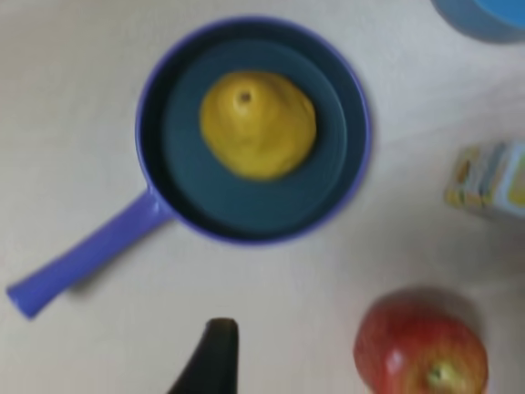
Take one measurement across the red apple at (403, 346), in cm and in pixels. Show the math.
Physical size: about 7.5 cm
Edge pixels: (355, 346), (482, 346)
Size in pixels = 482 - 355 = 127 px
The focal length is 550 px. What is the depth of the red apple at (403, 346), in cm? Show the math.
Depth = focal length * physical size / size in pixels = 550 * 7.5 / 127 = 32.5 cm
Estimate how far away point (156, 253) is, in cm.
37.5
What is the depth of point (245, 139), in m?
0.316
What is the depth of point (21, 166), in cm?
36.7
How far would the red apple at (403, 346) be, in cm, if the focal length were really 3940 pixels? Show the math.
Depth = focal length * physical size / size in pixels = 3940 * 7.5 / 127 = 232.7 cm
